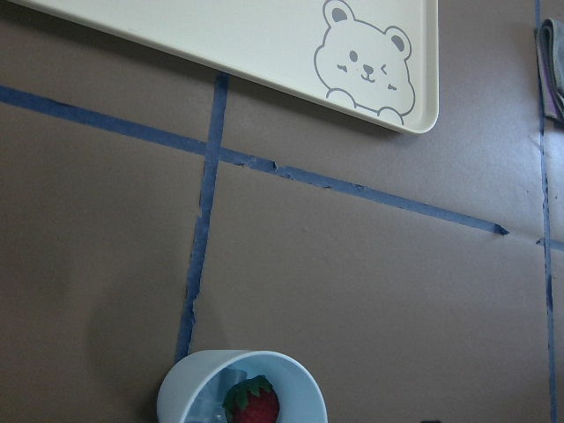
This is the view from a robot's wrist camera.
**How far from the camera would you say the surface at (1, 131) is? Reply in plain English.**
It's roughly 22.7 centimeters from the lens.

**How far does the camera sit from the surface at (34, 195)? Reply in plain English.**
Estimated at 23.0 centimeters.

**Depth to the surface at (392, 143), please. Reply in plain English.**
Close to 36.9 centimeters.

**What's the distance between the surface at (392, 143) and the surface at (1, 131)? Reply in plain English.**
Roughly 29.3 centimeters in a straight line.

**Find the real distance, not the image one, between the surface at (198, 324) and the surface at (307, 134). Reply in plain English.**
It's about 16.6 centimeters.

